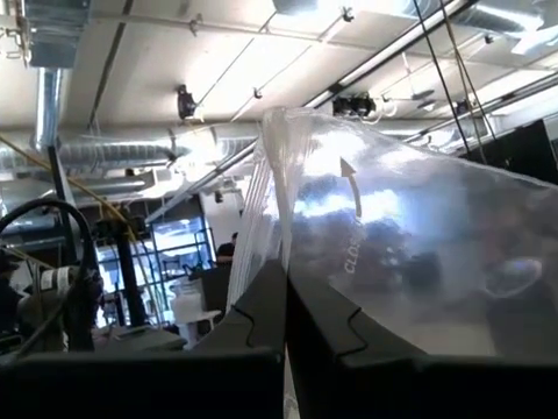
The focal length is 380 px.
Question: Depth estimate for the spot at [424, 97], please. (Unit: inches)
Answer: Its depth is about 195.6 inches.

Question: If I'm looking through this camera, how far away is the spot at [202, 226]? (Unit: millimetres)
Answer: 5486 millimetres or so.

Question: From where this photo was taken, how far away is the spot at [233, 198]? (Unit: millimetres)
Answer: Approximately 5712 millimetres.

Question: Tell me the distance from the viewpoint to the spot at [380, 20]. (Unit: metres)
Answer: That's 3.854 metres.

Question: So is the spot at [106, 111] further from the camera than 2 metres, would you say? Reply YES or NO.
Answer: YES

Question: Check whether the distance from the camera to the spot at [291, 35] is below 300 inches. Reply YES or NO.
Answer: YES

